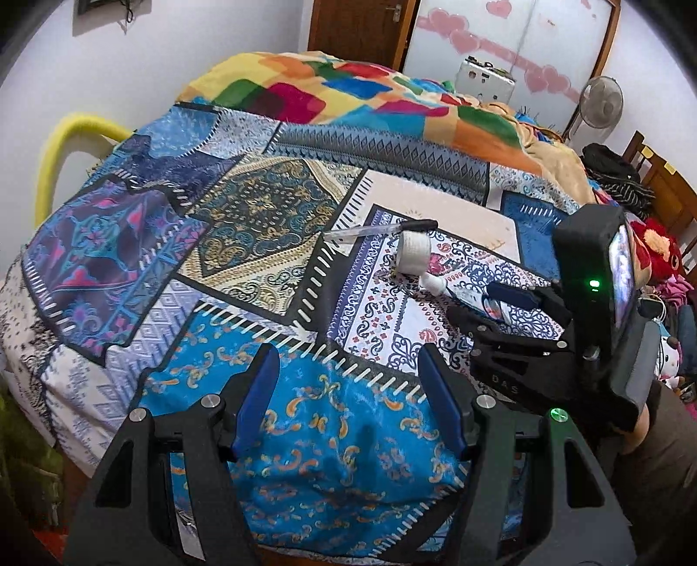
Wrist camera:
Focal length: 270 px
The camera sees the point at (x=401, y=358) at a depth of 19.3 cm.
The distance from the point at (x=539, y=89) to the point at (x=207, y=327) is 238.8 cm.
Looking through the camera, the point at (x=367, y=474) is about 14.4 cm away.
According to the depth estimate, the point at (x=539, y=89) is 122.8 cm from the camera.
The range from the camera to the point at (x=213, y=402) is 7.2 cm.
